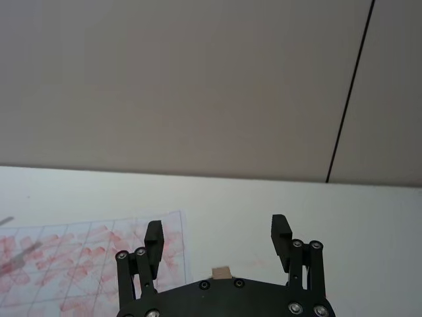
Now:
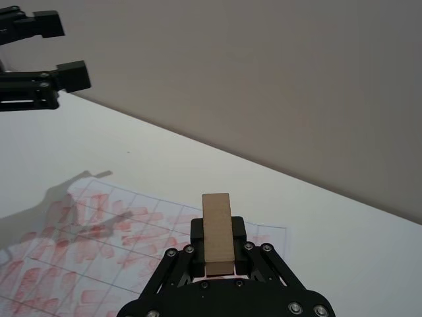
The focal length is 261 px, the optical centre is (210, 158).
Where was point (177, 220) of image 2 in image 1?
[87, 234]
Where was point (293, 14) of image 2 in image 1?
[136, 57]
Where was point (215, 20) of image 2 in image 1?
[80, 70]
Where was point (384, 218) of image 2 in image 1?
[247, 183]
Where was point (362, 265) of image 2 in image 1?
[236, 217]
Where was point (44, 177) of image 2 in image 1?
out of view
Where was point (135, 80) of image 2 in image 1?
[20, 132]
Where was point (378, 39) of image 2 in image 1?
[194, 64]
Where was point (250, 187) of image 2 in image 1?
[147, 192]
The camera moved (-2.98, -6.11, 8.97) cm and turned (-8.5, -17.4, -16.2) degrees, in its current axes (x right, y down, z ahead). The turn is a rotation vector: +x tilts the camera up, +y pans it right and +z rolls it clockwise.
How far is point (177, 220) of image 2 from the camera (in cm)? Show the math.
Same point in image 1: (87, 234)
Lens distortion: small
Corrected for the turn = (87, 234) rotated by (8.5, 17.4, 16.2) degrees = (166, 166)
Disparity in y = 166 - 220 = -54 px
Pixels from centre = 166 - 158 = 8 px
Depth = (focal length * move down - pixels from centre * move ahead) / disparity = (261 * (-6.11) - 8 * 8.97) / (-54) = (-1594.71 - 71.76) / (-54) = -1666.47 / (-54) = 30.9 cm
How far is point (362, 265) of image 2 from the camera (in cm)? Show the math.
Same point in image 1: (236, 217)
Lens distortion: small
Corrected for the turn = (236, 217) rotated by (8.5, 17.4, 16.2) degrees = (305, 197)
Disparity in y = 197 - 265 = -68 px
Pixels from centre = 197 - 158 = 39 px
Depth = (focal length * move down - pixels from centre * move ahead) / disparity = (261 * (-6.11) - 39 * 8.97) / (-68) = (-1594.71 - 349.83) / (-68) = -1944.54 / (-68) = 28.6 cm
